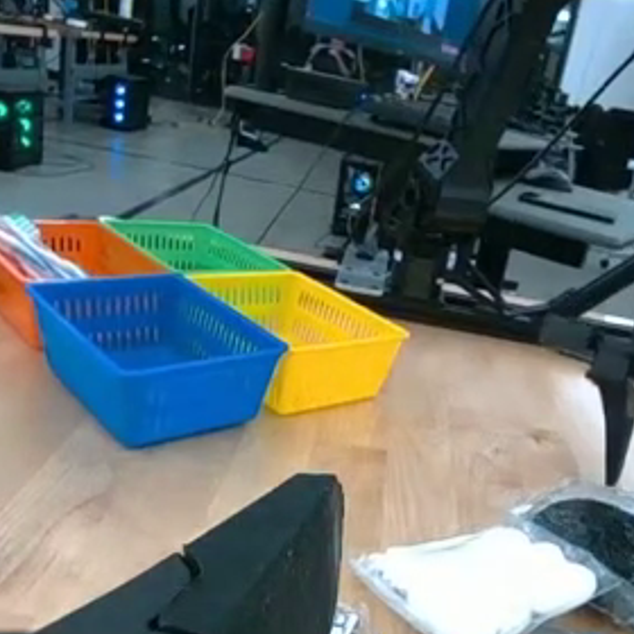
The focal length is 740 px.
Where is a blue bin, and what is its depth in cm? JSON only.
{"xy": [193, 386], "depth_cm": 43.7}
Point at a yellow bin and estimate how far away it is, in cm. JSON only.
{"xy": [345, 343], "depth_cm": 50.8}
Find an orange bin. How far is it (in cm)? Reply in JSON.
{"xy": [84, 241], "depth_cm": 64.8}
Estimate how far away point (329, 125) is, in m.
1.345
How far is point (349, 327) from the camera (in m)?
0.601
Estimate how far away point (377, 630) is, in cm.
33.9
